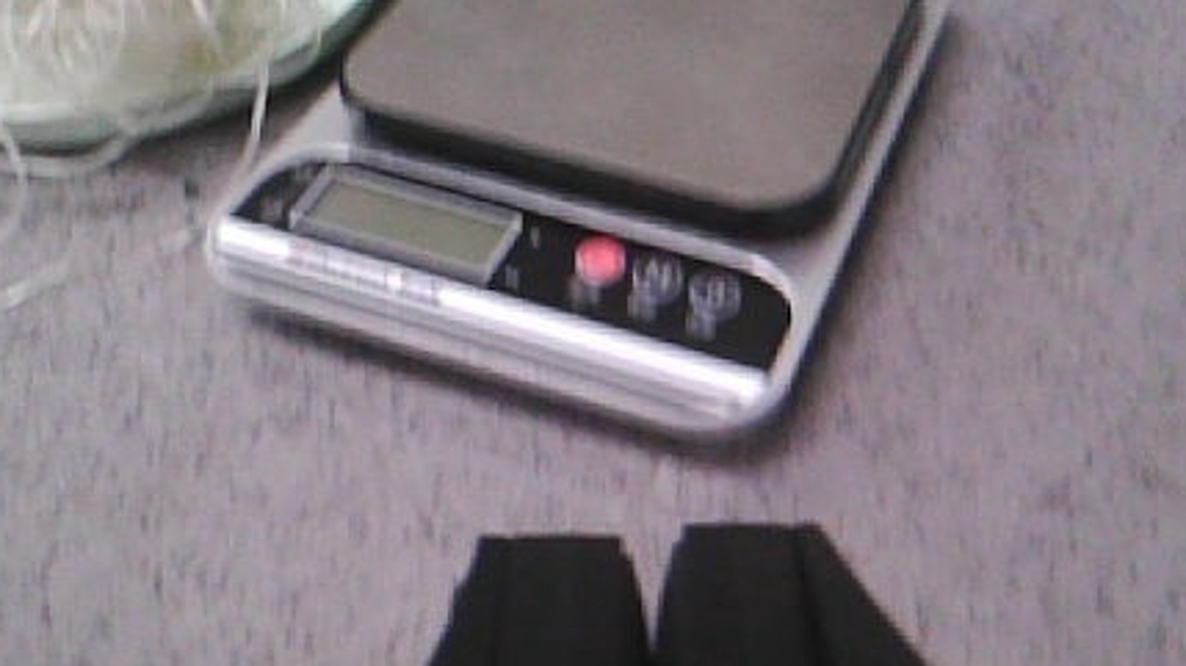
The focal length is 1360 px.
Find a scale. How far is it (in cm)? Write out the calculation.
Location: (581, 178)
Edge pixels: (359, 41), (867, 204)
Span in the image = √((867 - 359)² + (204 - 41)²) = 534 px
Real span ≈ 14.2 cm
Depth = focal length · real span / span in the image = 1360 · 14.2 / 534 = 36.2 cm
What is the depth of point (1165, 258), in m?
0.362
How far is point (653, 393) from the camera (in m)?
0.309
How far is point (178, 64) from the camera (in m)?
0.378
